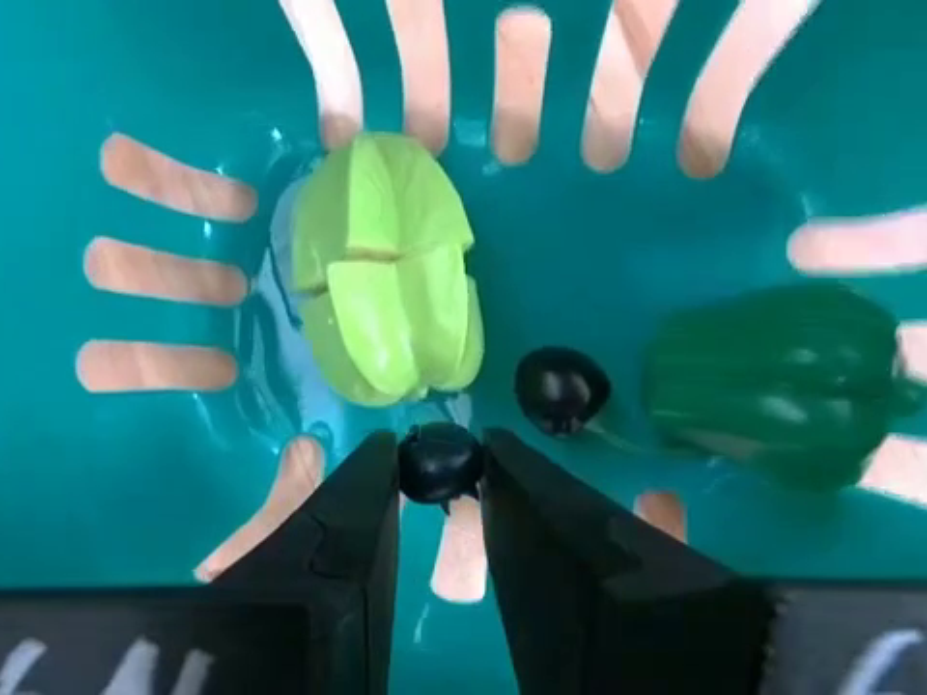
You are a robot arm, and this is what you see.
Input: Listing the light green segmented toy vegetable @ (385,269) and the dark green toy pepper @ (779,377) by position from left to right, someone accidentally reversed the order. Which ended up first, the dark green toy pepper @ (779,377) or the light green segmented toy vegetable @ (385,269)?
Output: the dark green toy pepper
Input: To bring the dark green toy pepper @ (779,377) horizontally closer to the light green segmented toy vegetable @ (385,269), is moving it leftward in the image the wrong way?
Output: no
